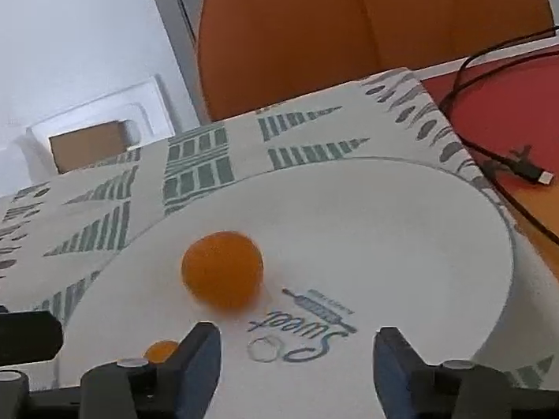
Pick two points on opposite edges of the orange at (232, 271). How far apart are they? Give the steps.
True size ~ 4.1 cm
Edge pixels: (181, 271), (262, 271)
Size in the image = 262 - 181 = 81 px
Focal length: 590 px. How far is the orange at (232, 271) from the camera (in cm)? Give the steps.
Distance = focal length * true size / size in the image = 590 * 4.1 / 81 = 29.9 cm
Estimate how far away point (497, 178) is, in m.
0.348
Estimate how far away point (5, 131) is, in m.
1.756
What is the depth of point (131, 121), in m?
1.760
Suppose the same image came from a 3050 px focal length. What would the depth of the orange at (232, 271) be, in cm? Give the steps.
Distance = focal length * true size / size in the image = 3050 * 4.1 / 81 = 154.4 cm
